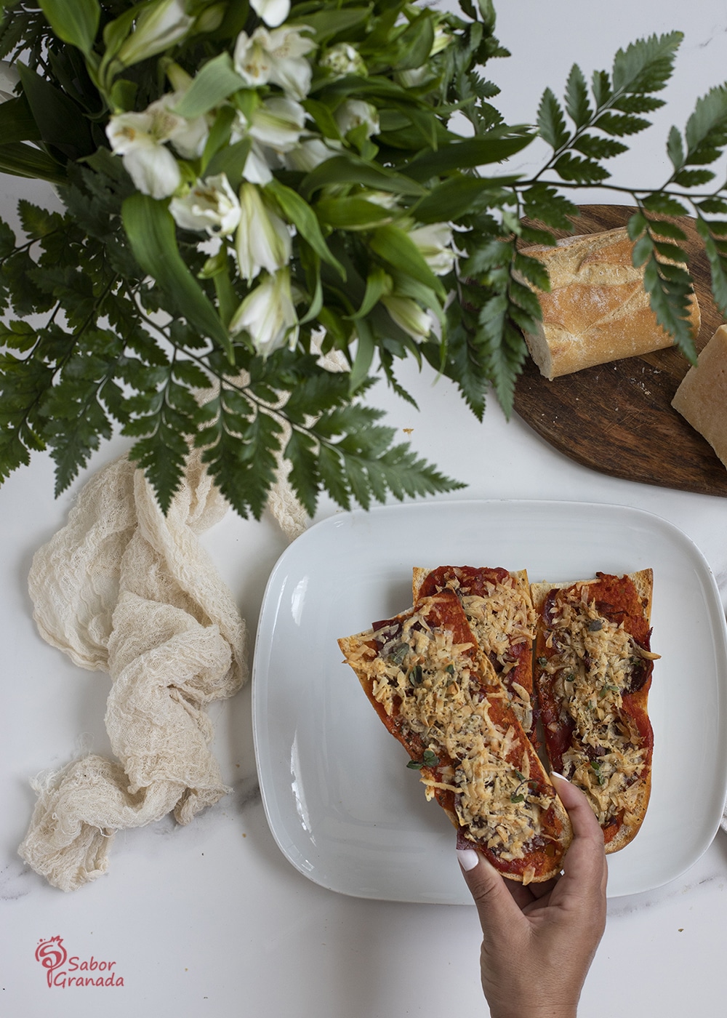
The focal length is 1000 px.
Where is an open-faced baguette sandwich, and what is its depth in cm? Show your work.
Position in the image: (462, 734)
Endpoints: (393, 618), (548, 878)
Size in pixels = √((548 - 393)² + (878 - 618)²) = 303 px
True size ≈ 22.0 cm
Distance from the camera = focal length × true size / size in pixels = 1000 × 22.0 / 303 = 72.6 cm
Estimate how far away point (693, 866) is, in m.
0.833
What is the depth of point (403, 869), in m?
0.826
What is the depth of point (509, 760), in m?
0.731
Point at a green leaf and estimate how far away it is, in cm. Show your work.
Position in the image: (170, 264)
Endpoints: (127, 198), (231, 361)
Size in pixels = √((231 - 127)² + (361 - 198)²) = 193 px
True size ≈ 8.8 cm
Distance from the camera = focal length × true size / size in pixels = 1000 × 8.8 / 193 = 45.6 cm
